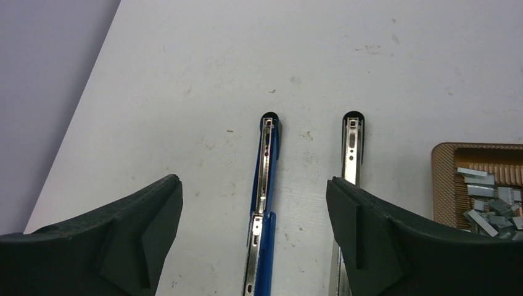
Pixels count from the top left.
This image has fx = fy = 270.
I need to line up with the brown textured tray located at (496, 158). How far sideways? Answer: 10.0 inches to the right.
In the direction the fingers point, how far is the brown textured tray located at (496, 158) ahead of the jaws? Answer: 3.4 inches.
